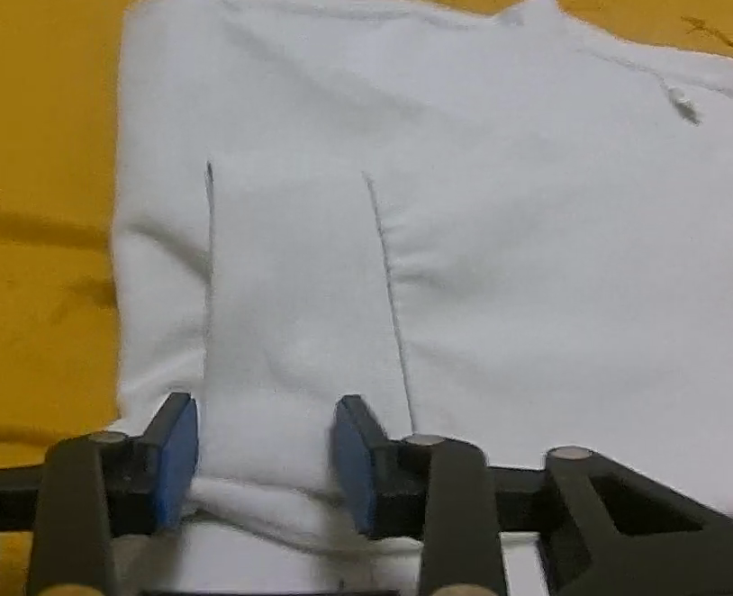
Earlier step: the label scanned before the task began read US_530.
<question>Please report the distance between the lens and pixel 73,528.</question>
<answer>Somewhere near 7.3 centimetres.</answer>
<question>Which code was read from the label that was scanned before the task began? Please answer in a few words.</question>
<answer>The code US_530.</answer>
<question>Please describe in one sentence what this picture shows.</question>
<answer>A dark two-jawed gripper with blue pads is positioned over a piece of white fabric that lies on a mustard-yellow surface.</answer>
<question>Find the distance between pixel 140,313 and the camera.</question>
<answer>About 15.9 centimetres from the camera.</answer>
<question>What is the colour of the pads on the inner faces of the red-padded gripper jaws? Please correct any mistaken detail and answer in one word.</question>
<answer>Blue</answer>
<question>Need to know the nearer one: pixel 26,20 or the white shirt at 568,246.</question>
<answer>Should be the white shirt at 568,246.</answer>
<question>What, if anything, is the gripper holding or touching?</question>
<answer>The gripper's jaws are open around part of the white fabric, and nothing is clearly gripped between them.</answer>
